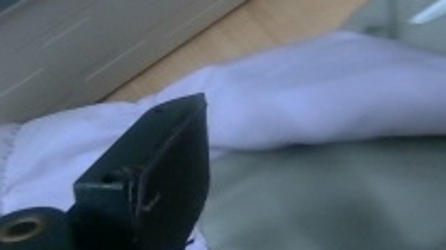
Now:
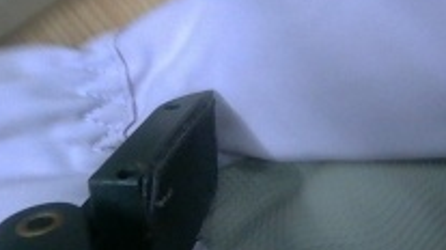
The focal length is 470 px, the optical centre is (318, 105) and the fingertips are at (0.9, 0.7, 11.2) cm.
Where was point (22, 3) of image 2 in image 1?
[102, 86]
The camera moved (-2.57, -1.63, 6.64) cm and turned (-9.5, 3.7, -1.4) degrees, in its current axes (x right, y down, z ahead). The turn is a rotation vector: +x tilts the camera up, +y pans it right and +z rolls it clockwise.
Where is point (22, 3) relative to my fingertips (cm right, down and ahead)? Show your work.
Same point in image 1: (102, 86)
Lens distortion: small
Without the rotation = (102, 86) rotated by (9.5, -3.7, 1.4) degrees = (60, -1)
Parallax in x = 60 - 22 = 38 px
Pixels from centre = 60 - 318 = -258 px
Depth = (focal length * move right - pixels from centre * move ahead) / parallax = (470 * (-2.57) - (-258) * 6.64) / 38 = (-1207.9 - (-1713.12)) / 38 = 505.22 / 38 = 13.3 cm
Right of the camera = (x - centre x) * depth / focal length = (22 - 318) * 13.3 / 470 = -8.4 cm
Down from the camera = (y - centre y) * depth / focal length = (3 - 105) * 13.3 / 470 = -2.9 cm
From the fingertips = (right, down, depth) - fingertips = (-8.4, -2.9, 13.3) - (0.9, 0.7, 11.2) = (-9.3, -3.6, 2.1) cm
Between the fingers? no
